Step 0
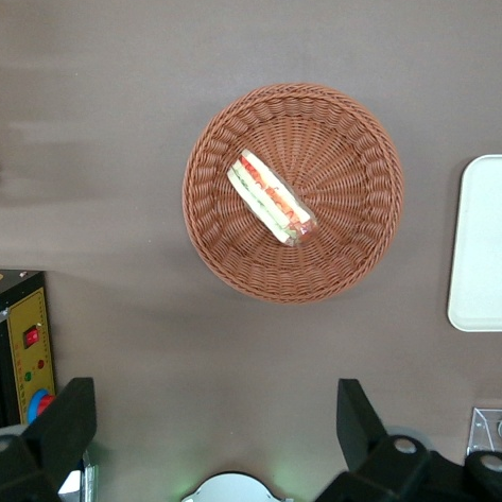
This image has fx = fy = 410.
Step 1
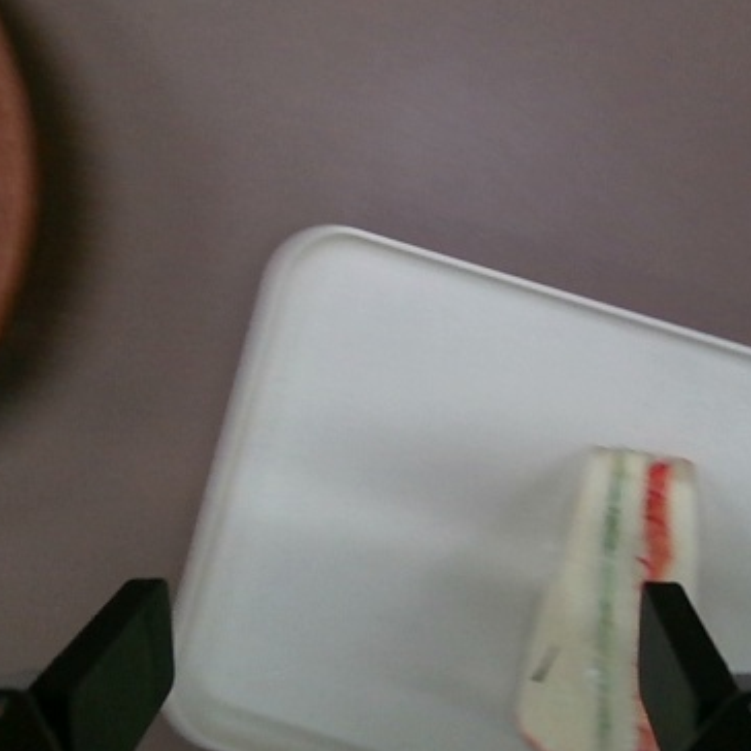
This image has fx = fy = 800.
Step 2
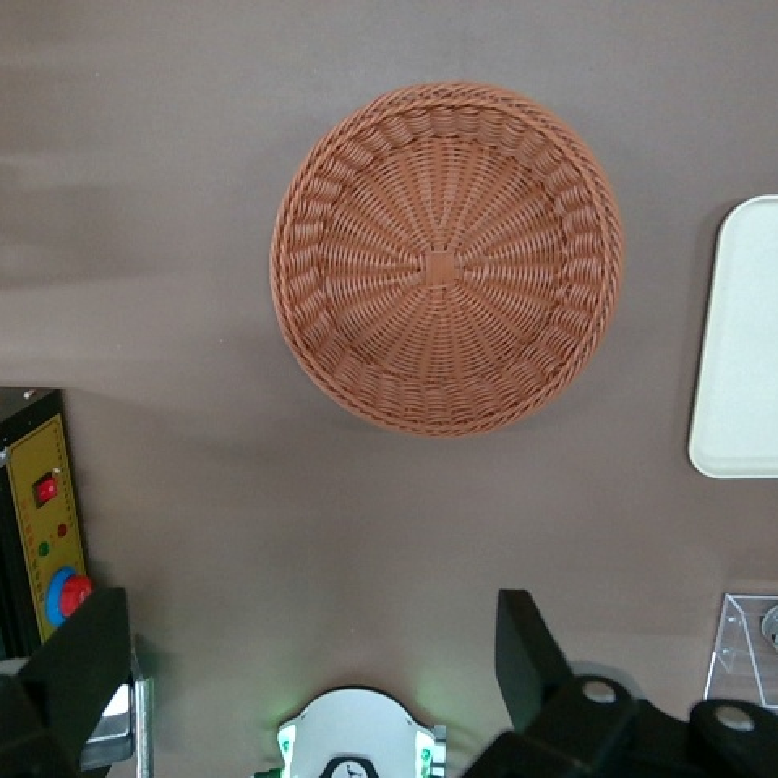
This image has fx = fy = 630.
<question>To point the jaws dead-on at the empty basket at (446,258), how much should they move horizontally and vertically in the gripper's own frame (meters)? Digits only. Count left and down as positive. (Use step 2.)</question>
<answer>(-0.087, -0.108)</answer>
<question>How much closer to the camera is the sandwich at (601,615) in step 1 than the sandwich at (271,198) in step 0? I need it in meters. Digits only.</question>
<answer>0.179</answer>
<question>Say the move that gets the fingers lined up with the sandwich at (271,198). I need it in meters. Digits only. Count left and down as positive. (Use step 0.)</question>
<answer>(-0.040, -0.060)</answer>
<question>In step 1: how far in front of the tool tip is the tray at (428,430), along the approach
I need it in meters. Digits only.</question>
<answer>0.218</answer>
